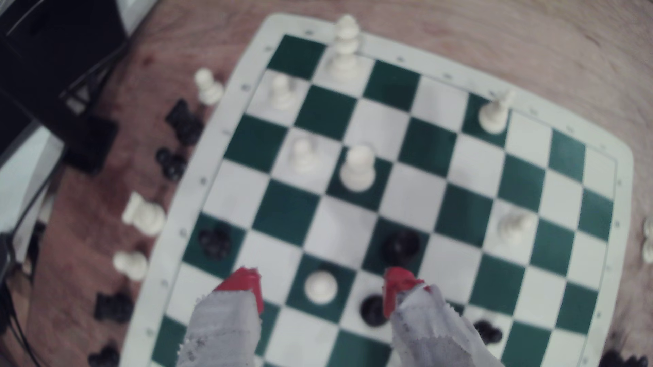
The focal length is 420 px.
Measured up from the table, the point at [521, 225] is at 26 mm.
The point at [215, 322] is 165 mm above the table.
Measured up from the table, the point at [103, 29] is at 15 mm.
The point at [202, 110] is 0 mm above the table.
